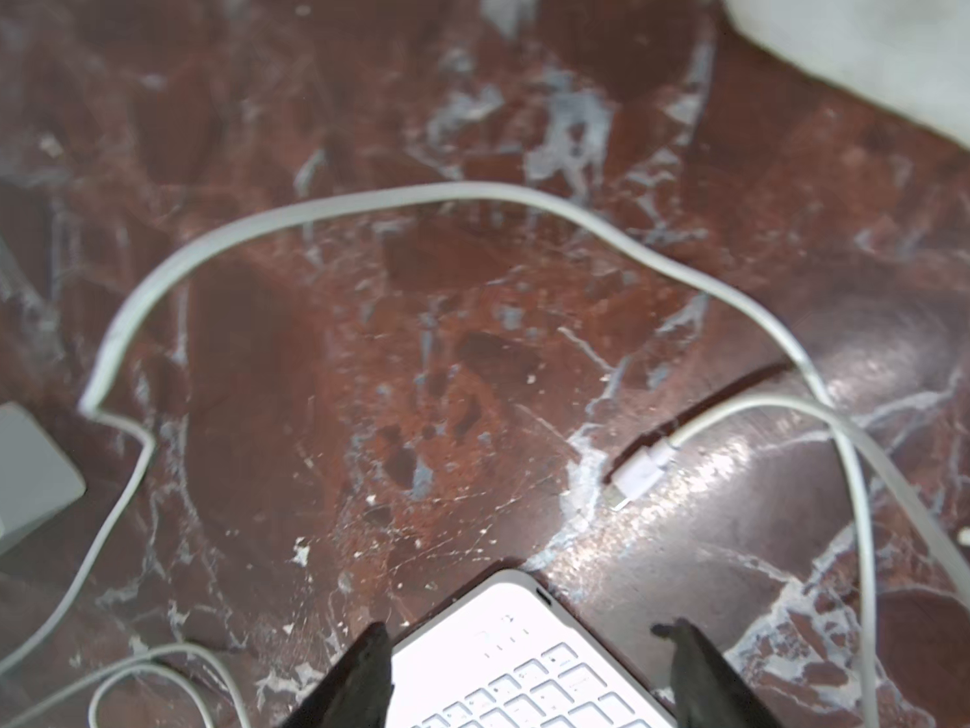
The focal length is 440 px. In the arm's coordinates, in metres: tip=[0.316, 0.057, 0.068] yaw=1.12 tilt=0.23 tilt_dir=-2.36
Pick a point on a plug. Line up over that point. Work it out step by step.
Plug: at (637, 470)
Going straight down, the gripper lands at: (570, 476)
Error right in the image ≈ 0.023 m
Error up in the image ≈ 0.008 m
Image right, in the arm's axes = (cos(yaw), sin(yaw)) = (cos(1.12), sin(1.12)) = (0.436, 0.900)
Image up, in the arm's axes = (-sin(yaw), cos(yaw)) = (-0.900, 0.436)
Move = error right * image right + error up * image up = 0.023 * (0.436, 0.900) + 0.008 * (-0.900, 0.436) = (0.003, 0.024) m
Goal = tip + move = (0.316, 0.057) + (0.003, 0.024) = (0.319, 0.081) m
Distance to move = sqrt(0.003^2 + 0.024^2) = 0.024 m
Already lined up (within 0.02 m)? 0.024 >= 0.02, so no
